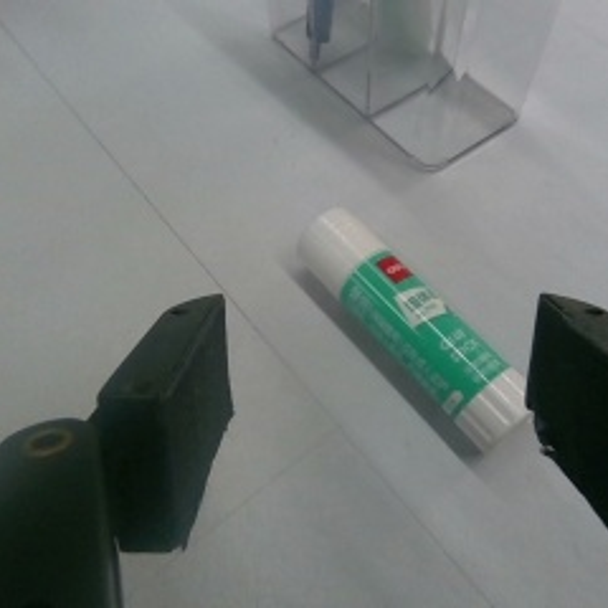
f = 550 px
[INFO] the green label_width (centimeters): 2.2
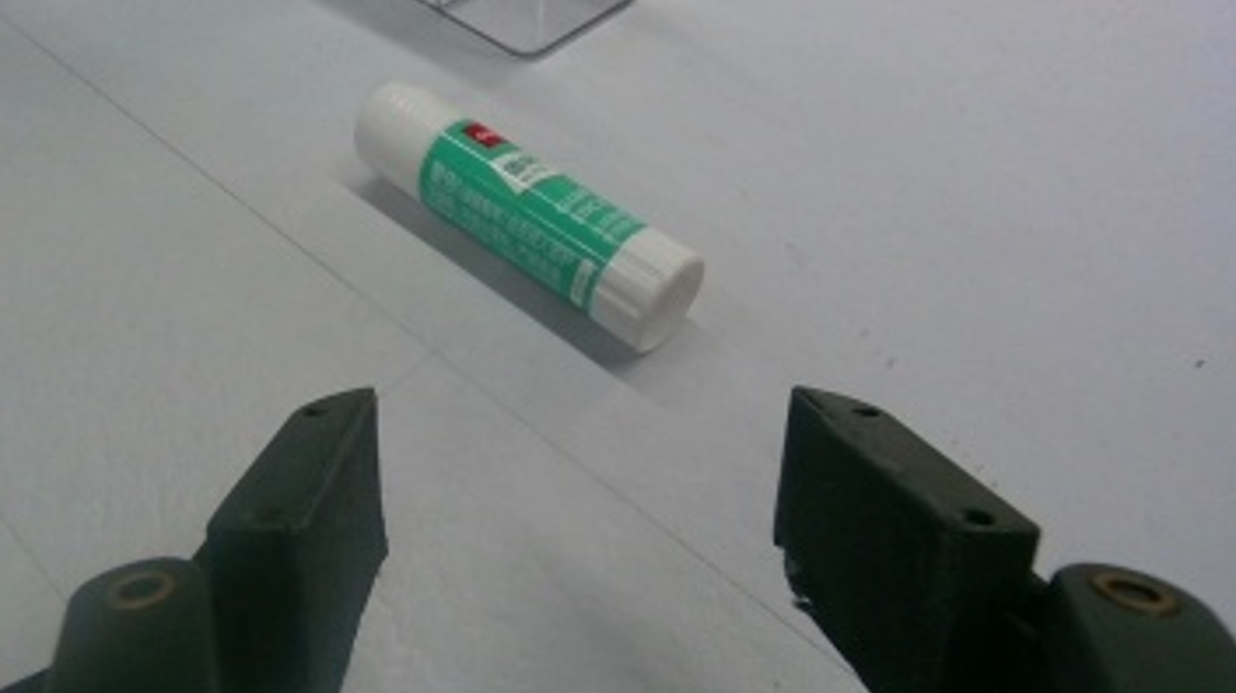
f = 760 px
[INFO] the glue stick_width (centimeters): 2.3
